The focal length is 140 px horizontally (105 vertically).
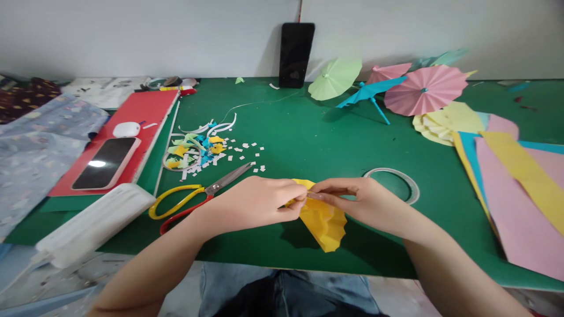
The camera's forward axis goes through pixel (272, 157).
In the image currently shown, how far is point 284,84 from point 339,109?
0.195m

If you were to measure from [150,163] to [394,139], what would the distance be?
1.760ft

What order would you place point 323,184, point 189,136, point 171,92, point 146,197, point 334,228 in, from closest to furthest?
point 323,184
point 334,228
point 146,197
point 189,136
point 171,92

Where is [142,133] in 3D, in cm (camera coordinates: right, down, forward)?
(-30.6, -7.5, 32.7)

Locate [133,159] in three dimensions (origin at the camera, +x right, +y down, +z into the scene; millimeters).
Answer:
(-287, 6, 288)

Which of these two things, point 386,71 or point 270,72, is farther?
point 270,72

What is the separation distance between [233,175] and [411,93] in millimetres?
461

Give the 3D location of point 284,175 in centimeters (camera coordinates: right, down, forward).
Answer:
(2.3, 4.8, 27.0)

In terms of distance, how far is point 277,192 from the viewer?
14.1 centimetres

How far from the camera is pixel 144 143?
0.312 metres

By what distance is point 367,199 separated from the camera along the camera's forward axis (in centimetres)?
14.7

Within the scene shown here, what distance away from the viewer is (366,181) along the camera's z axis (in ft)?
0.501

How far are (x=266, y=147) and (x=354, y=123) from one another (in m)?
0.227

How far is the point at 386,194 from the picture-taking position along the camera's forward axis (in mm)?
145

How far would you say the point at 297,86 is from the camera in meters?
0.418

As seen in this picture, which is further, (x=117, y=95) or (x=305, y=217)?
(x=117, y=95)

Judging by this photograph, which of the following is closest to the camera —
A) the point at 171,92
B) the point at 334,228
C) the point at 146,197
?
the point at 334,228

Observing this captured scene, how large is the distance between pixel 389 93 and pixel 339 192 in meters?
0.368

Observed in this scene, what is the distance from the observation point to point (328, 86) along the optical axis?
34.6 cm

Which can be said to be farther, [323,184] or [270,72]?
[270,72]

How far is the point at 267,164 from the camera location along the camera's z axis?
287mm

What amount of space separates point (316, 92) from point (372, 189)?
37.0 cm

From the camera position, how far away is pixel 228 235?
0.714 feet
